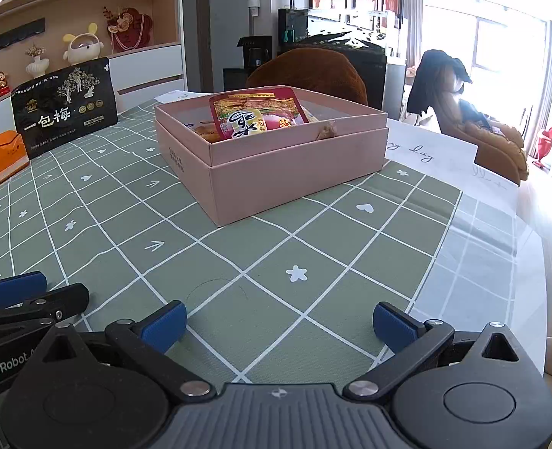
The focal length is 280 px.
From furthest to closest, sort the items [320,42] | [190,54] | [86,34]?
1. [190,54]
2. [320,42]
3. [86,34]

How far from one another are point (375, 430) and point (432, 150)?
0.40 m

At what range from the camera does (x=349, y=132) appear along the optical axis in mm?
247

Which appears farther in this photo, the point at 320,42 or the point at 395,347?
the point at 320,42

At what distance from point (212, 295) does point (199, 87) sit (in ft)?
11.23

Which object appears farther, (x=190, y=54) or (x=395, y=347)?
(x=190, y=54)

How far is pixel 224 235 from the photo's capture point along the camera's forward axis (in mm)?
209

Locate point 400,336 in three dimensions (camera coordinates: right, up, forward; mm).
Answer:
(49, -44, 98)

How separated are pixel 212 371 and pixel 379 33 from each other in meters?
2.24

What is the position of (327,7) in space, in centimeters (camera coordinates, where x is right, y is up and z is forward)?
(52.0, 226.6, 229.8)

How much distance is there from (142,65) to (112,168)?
3.964 ft

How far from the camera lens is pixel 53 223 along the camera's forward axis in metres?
0.23

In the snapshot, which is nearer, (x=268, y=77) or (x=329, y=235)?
(x=329, y=235)

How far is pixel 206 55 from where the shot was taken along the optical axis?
2792mm

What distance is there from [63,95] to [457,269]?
69.6 cm

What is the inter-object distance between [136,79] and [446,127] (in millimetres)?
1853

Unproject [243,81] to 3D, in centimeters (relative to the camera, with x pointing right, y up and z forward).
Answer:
(-26.1, 116.1, 210.7)

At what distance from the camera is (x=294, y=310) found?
0.511ft

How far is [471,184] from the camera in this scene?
291 millimetres

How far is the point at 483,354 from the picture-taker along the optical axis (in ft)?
0.20

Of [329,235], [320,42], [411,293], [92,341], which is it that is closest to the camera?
[92,341]

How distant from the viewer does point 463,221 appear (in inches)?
8.94

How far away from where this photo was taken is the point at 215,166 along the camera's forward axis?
0.19 m
